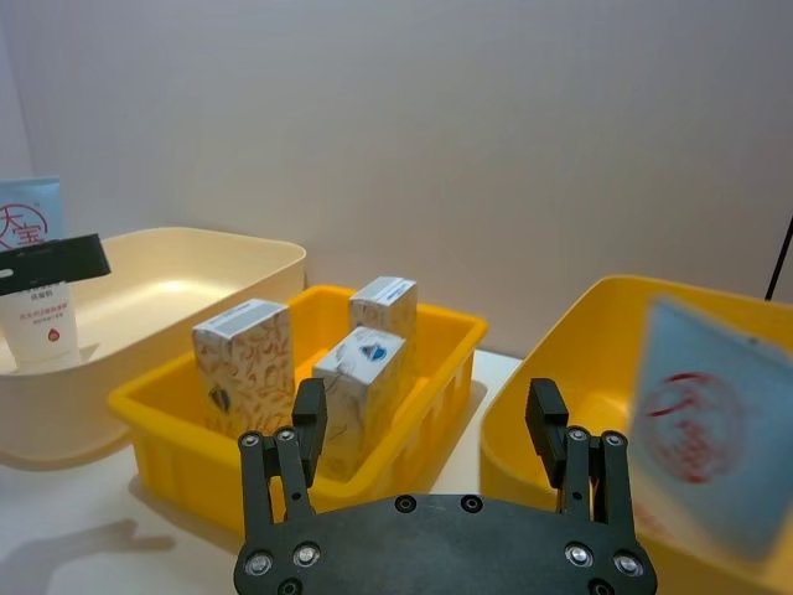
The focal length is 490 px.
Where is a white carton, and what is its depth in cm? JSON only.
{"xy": [243, 346], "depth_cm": 31.6}
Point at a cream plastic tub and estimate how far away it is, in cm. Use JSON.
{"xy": [177, 275], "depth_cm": 65.5}
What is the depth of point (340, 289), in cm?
48.3
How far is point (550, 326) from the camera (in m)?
0.495
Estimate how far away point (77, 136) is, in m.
0.696
